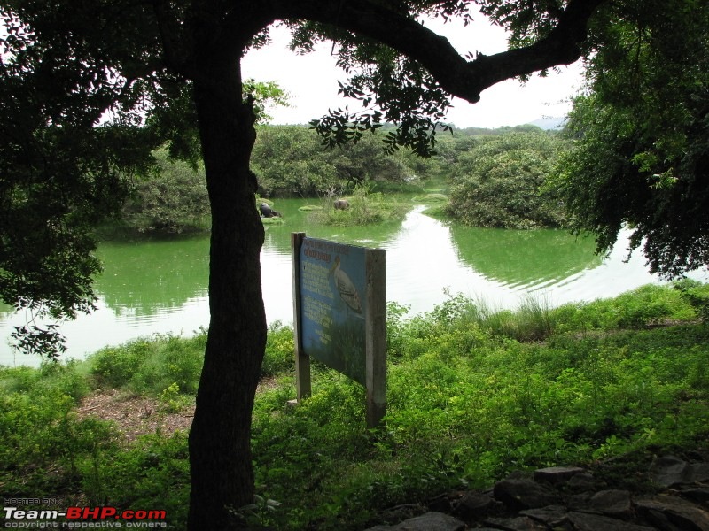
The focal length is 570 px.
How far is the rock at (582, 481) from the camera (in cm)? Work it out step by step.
Opposite edges: (566, 482), (595, 482)
Real size ≈ 14.3 cm
Size in the image = 595 - 566 = 29 px
Distance = focal length * real size / size in the image = 570 * 14.3 / 29 = 281.1 cm
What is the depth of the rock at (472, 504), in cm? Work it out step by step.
Opposite edges: (453, 505), (496, 505)
Real size ≈ 20.5 cm
Size in the image = 496 - 453 = 43 px
Distance = focal length * real size / size in the image = 570 * 20.5 / 43 = 271.7 cm
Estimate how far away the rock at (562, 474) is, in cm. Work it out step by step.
Opposite edges: (533, 473), (584, 471)
Real size ≈ 26.3 cm
Size in the image = sqrt((584 - 533)^2 + (473 - 471)^2) = 51 px
Distance = focal length * real size / size in the image = 570 * 26.3 / 51 = 293.9 cm
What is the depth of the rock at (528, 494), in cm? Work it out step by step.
Opposite edges: (494, 497), (554, 494)
Real size ≈ 28.7 cm
Size in the image = sqrt((554 - 494)^2 + (497 - 494)^2) = 60 px
Distance = focal length * real size / size in the image = 570 * 28.7 / 60 = 272.6 cm
